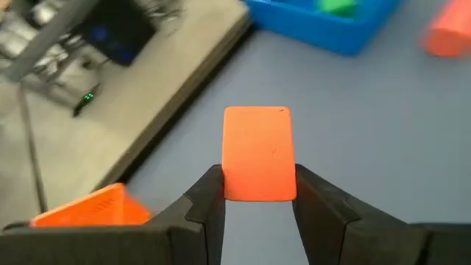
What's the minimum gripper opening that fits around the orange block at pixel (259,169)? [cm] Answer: around 3.0 centimetres
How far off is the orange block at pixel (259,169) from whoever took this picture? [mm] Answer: around 99 millimetres
